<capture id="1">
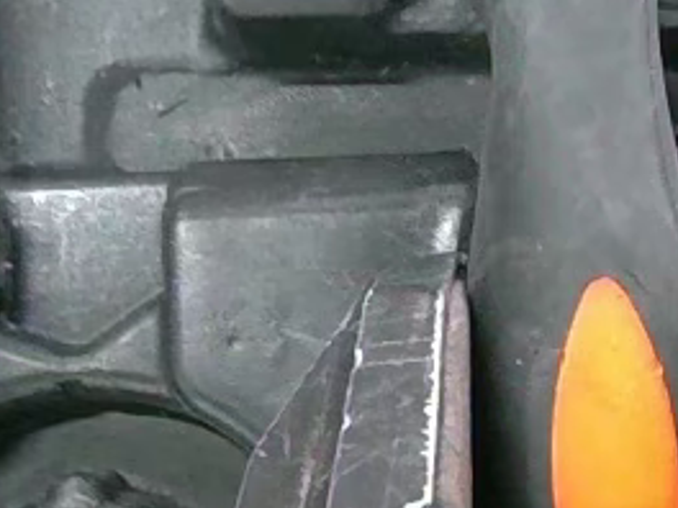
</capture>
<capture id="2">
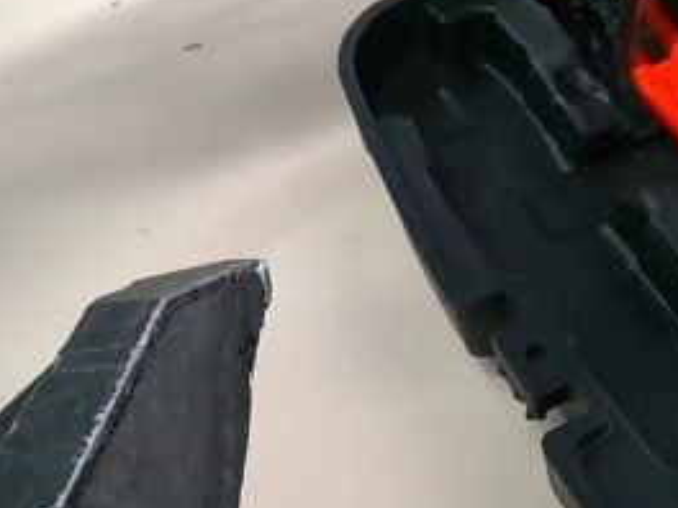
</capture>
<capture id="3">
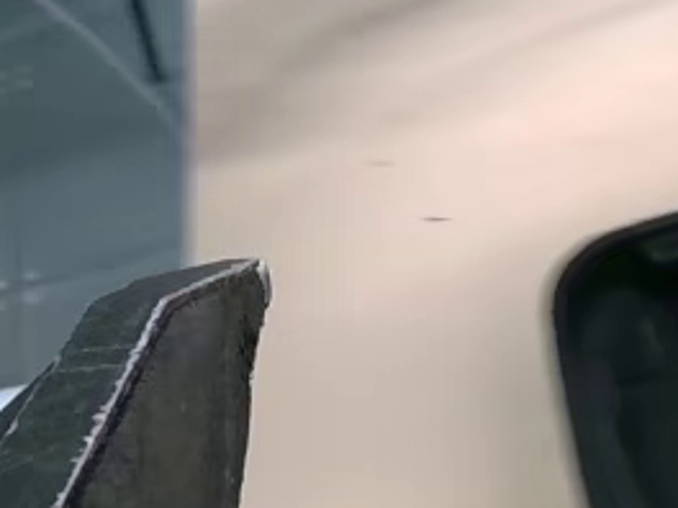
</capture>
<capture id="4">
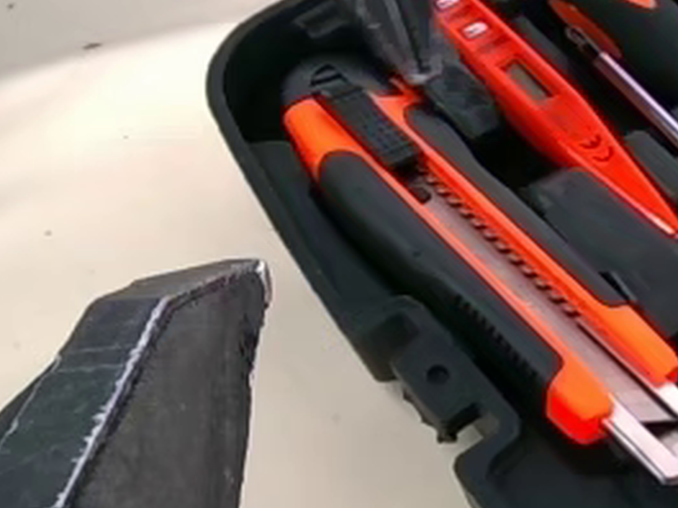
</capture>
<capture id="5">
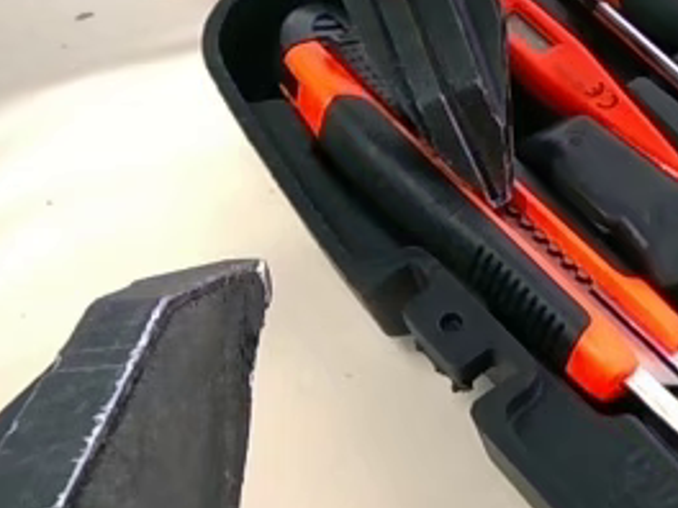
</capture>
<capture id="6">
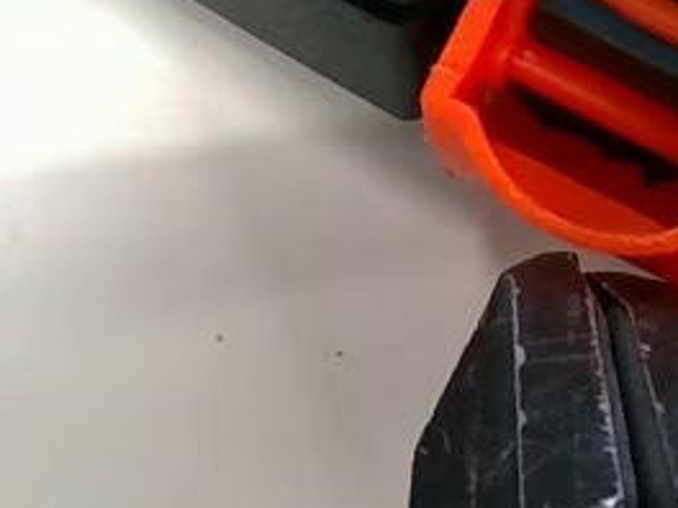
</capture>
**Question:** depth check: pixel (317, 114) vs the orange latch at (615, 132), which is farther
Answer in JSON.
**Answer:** {"estimate": "pixel (317, 114)"}

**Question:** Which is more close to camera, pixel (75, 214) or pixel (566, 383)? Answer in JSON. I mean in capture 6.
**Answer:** {"estimate": "pixel (566, 383)"}

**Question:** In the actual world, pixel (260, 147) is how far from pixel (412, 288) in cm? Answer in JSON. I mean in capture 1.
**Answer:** {"estimate_cm": 4.8}

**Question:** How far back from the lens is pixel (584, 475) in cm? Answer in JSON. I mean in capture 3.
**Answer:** {"estimate_cm": 24.5}

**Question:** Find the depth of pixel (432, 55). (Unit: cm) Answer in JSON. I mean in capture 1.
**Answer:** {"estimate_cm": 12.9}

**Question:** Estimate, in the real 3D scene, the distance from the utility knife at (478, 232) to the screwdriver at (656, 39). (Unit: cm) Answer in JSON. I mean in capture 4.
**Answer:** {"estimate_cm": 8.1}

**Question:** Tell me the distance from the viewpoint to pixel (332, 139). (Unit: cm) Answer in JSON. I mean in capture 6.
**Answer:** {"estimate_cm": 12.2}

